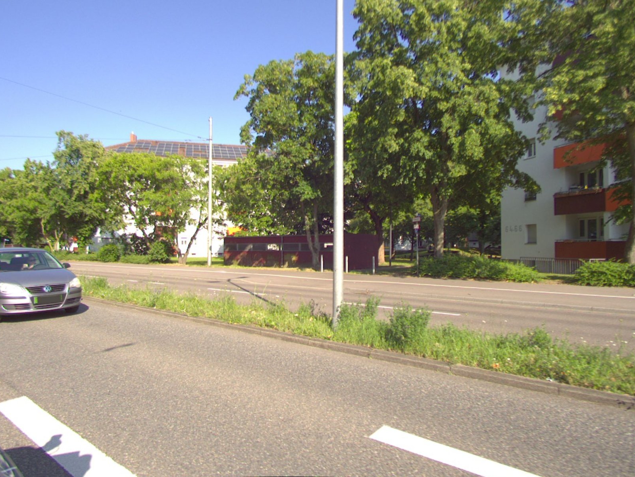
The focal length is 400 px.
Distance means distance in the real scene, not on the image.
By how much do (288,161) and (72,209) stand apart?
29.0 meters

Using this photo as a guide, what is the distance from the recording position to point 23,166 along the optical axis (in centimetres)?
4695

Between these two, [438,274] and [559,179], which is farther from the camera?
[559,179]

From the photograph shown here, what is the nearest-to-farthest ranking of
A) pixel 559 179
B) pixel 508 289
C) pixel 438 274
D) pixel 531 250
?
pixel 508 289 → pixel 438 274 → pixel 559 179 → pixel 531 250

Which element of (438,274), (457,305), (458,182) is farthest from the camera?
(458,182)

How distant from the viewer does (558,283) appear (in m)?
15.0

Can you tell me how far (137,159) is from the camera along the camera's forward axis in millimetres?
30581

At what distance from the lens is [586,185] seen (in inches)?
927

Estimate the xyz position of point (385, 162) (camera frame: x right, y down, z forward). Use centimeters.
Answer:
(297, -328, 1778)

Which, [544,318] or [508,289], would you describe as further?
[508,289]

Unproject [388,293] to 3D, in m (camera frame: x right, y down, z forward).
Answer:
(2.34, 1.77, 13.39)

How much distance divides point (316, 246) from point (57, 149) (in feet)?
107

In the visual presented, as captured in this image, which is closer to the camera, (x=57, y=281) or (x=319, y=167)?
(x=57, y=281)

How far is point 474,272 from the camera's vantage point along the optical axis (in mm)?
16753

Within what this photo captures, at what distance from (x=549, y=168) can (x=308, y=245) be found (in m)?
15.2

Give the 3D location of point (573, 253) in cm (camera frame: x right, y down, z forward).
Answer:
(1403, 79, 2279)

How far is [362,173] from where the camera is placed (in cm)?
1766

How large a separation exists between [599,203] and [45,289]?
2449cm

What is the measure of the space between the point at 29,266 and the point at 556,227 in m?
25.9

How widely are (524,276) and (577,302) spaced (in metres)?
5.10

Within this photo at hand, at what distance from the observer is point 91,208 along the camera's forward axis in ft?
130

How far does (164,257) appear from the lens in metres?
31.2

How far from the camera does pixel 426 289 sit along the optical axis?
1355 centimetres
